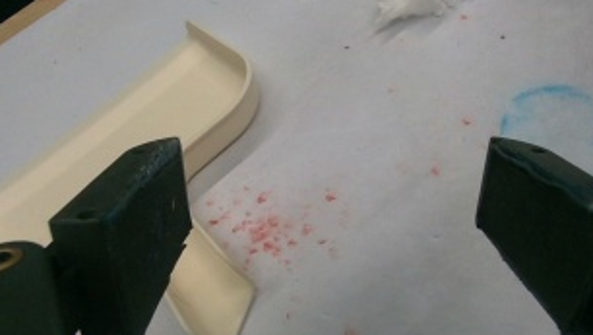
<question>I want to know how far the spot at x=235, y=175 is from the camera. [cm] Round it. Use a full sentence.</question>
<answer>From the lens, the spot at x=235, y=175 is about 21 cm away.</answer>
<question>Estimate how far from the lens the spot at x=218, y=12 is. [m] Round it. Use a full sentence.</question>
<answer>The depth of the spot at x=218, y=12 is 0.30 m.</answer>
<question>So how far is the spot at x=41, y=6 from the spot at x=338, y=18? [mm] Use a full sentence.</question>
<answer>A straight line from the spot at x=41, y=6 to the spot at x=338, y=18 would be 341 mm long.</answer>
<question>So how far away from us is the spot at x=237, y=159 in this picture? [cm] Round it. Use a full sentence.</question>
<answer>The distance between the lens and the spot at x=237, y=159 is 21 cm.</answer>
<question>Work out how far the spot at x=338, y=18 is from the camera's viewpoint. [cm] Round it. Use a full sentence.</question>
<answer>In camera coordinates, the spot at x=338, y=18 has a depth of 26 cm.</answer>
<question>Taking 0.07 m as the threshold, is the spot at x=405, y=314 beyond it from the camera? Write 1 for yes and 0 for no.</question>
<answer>1</answer>
